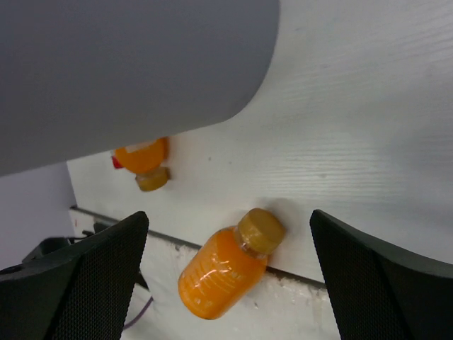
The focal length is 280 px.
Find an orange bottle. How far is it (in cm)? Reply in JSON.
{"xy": [228, 265], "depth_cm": 24.3}
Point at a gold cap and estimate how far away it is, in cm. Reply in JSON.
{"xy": [262, 230], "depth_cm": 23.5}
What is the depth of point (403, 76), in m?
0.164
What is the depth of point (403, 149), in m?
0.173
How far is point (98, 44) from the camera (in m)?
0.133
